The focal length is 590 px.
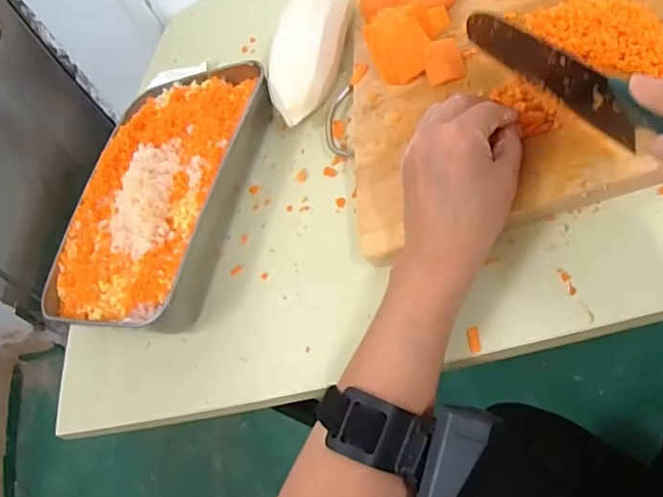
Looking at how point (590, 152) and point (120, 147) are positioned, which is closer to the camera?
point (590, 152)

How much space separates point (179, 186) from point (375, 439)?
0.937 feet

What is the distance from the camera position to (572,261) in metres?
0.323

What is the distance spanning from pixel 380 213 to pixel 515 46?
0.139m

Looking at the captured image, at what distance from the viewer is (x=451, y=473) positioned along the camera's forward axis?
279mm

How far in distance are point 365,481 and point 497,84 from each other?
0.921 feet

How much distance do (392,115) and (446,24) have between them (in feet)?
0.316

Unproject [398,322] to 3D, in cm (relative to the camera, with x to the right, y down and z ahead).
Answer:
(3.6, 4.0, 31.6)

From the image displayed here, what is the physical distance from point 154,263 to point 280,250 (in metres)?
0.100

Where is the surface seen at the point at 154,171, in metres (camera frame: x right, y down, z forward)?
(-0.160, -0.066, 0.498)

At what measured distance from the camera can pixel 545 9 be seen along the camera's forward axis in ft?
1.353

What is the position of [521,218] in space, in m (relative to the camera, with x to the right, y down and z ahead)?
(0.113, -0.019, 0.337)

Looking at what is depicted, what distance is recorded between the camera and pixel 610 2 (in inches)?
14.65

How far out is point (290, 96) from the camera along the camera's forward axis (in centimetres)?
47.7

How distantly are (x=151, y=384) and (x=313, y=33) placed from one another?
0.314 m

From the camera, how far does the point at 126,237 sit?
0.479 meters

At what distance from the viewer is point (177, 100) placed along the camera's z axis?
1.799 feet

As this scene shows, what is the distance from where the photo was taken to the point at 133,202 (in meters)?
0.459

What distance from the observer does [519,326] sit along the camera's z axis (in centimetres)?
32.0
